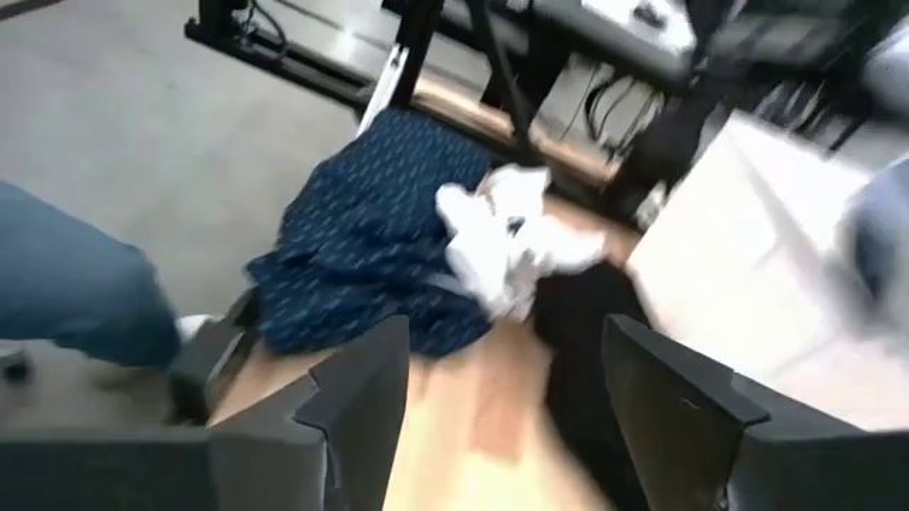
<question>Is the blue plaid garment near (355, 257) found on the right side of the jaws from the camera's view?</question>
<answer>no</answer>
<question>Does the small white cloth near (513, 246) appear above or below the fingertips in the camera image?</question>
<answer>The small white cloth near (513, 246) appears above the fingertips in the camera image.</answer>
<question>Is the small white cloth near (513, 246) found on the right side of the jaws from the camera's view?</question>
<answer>yes</answer>
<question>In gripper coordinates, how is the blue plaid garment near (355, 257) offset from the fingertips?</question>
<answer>Using the gripper's own axes, the move from the fingertips to the blue plaid garment near (355, 257) is 0.101 meters left, 0.080 meters down and 0.267 meters forward.</answer>
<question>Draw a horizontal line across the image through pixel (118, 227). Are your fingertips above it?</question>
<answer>No.</answer>
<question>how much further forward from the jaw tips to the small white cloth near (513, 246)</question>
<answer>To be level with the small white cloth near (513, 246), the gripper must still advance 0.354 meters.</answer>
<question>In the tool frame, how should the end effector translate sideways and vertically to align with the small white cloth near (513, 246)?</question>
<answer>In the gripper's frame, pointing the fingers straight at the small white cloth near (513, 246) calls for a shift of 0.040 meters right and 0.099 meters down.</answer>
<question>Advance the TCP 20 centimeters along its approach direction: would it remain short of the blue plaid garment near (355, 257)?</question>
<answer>yes</answer>
